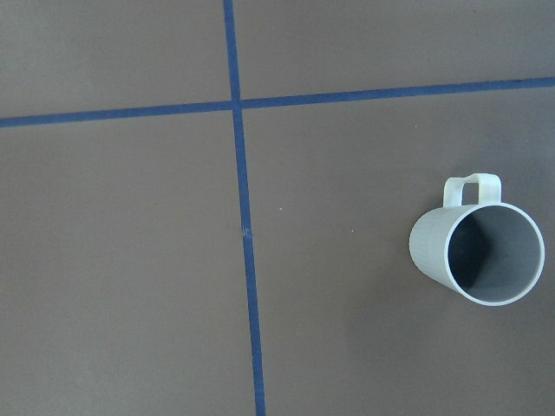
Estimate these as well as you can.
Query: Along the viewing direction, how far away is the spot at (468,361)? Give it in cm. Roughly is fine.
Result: Around 42 centimetres
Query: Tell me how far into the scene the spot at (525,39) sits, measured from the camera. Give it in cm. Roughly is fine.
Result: Around 42 centimetres
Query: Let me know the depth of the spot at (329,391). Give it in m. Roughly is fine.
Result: Around 0.42 metres
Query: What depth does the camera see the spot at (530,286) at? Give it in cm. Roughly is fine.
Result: Around 33 centimetres
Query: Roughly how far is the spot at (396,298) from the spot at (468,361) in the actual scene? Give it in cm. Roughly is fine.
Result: Around 10 centimetres
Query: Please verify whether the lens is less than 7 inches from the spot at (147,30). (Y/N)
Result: N
